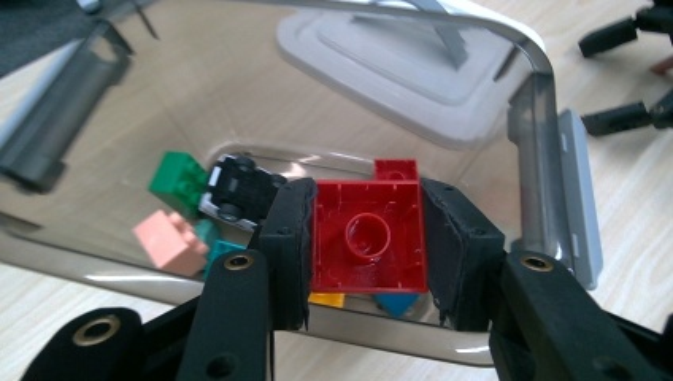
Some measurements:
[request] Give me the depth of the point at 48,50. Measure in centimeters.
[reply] 128.2
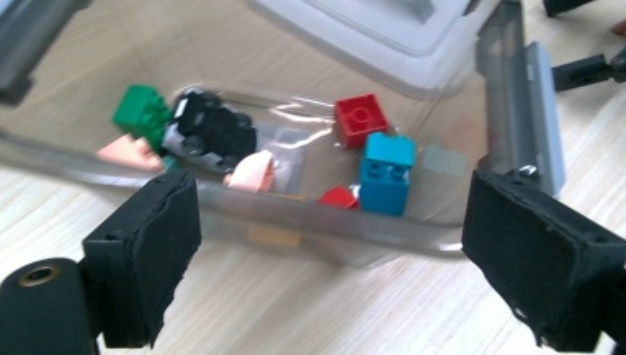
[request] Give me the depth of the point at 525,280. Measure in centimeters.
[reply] 7.7
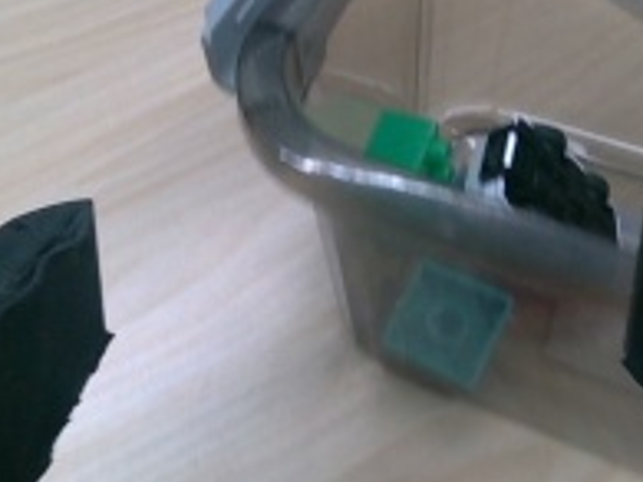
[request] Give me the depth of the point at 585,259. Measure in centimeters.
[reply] 12.7
